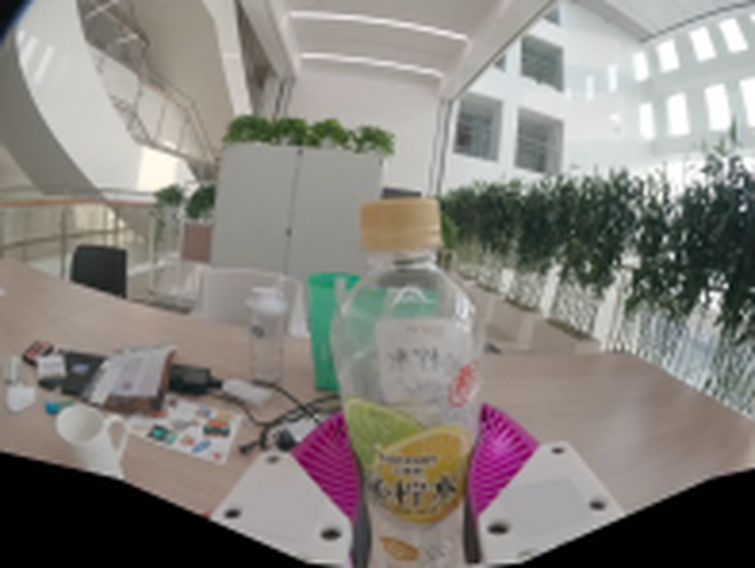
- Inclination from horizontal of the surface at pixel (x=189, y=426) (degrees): 0°
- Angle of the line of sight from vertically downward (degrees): 80°
